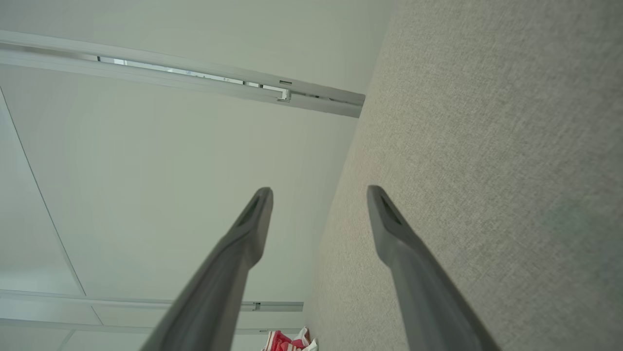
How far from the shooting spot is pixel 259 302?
119.1cm

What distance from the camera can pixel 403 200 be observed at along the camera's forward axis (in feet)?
0.75

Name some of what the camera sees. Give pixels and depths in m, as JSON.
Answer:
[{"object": "grey metal rail", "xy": [194, 74], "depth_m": 0.655}]

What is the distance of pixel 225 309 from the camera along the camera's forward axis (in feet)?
0.20

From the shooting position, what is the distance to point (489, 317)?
137 mm

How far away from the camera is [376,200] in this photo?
9.5cm

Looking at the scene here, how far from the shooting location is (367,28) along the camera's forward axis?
2.079 feet

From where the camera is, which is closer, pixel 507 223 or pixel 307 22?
pixel 507 223

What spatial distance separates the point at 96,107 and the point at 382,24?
2.745ft

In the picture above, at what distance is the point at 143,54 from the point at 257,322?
113.3 cm

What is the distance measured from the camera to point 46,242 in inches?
34.61

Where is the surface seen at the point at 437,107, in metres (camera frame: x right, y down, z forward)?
(0.107, -0.057, 0.200)

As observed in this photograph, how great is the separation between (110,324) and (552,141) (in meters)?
1.73

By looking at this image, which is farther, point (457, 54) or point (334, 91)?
point (334, 91)

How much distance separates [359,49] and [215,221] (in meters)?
0.77

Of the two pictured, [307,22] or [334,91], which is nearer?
[307,22]

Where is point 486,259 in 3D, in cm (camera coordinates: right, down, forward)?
(10.7, 5.1, 14.3)

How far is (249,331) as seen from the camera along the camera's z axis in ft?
3.46
